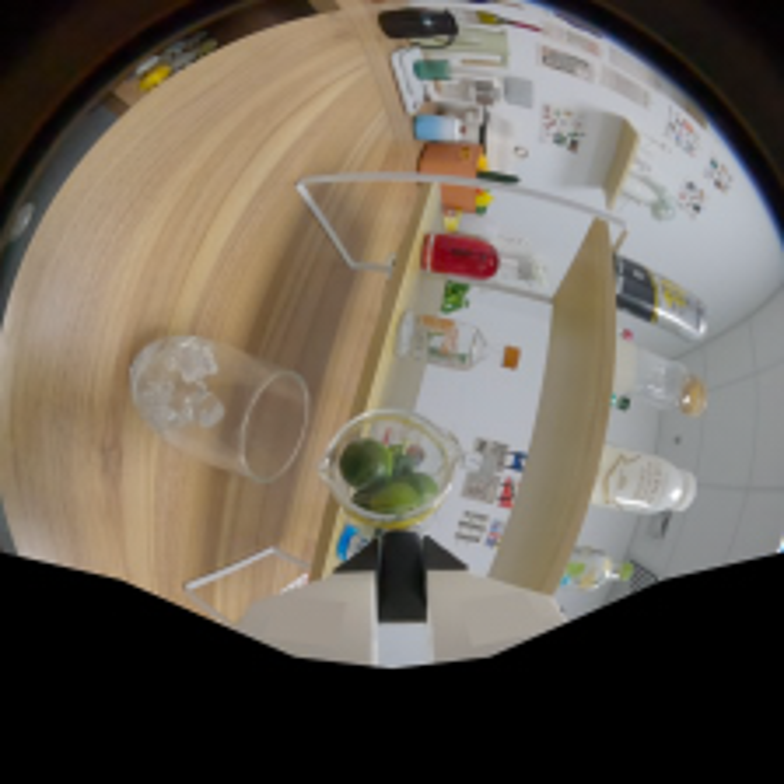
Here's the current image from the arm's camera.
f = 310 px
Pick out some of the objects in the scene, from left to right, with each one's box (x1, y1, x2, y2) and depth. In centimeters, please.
- clear glass with ice: [130, 336, 308, 483]; 12.5 cm
- ice cube: [175, 340, 217, 382]; 14.0 cm
- ice cube: [196, 392, 224, 427]; 12.7 cm
- wooden shelf: [312, 186, 444, 581]; 26.5 cm
- clear glass bottle: [396, 312, 522, 371]; 22.4 cm
- red bottle: [420, 234, 500, 280]; 24.5 cm
- wooden shelf: [490, 220, 616, 595]; 22.2 cm
- clear glass bottle: [560, 546, 634, 592]; 17.5 cm

